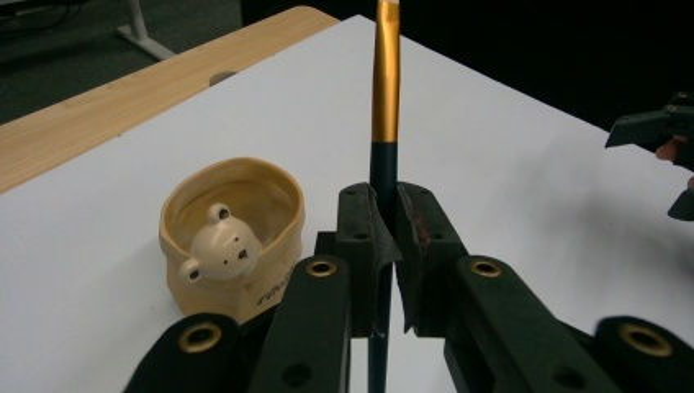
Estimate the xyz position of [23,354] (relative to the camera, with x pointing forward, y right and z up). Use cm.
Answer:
(19.8, -18.2, -8.8)

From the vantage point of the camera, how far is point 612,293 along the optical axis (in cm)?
29.5

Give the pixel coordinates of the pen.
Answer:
(387, 81)

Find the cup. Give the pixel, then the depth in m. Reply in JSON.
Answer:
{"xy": [233, 238], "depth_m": 0.153}

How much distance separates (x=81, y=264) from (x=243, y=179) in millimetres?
127

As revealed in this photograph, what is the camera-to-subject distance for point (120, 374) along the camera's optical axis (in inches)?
7.86

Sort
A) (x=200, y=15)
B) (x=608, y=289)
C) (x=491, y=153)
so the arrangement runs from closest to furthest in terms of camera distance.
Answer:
(x=608, y=289) → (x=491, y=153) → (x=200, y=15)

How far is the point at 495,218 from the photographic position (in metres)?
0.326

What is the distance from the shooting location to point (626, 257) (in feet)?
1.058

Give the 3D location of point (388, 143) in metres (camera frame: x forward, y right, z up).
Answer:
(0.084, 0.010, 0.013)

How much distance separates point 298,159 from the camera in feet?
1.083

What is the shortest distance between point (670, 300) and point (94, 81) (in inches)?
68.01

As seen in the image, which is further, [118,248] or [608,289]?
[608,289]

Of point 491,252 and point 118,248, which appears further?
point 491,252

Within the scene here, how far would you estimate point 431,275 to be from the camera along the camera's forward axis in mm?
77

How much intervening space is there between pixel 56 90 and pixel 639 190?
170.4cm

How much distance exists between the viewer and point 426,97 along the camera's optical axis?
43.0cm

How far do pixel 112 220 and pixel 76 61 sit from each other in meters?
1.582

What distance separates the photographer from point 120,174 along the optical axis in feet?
0.936
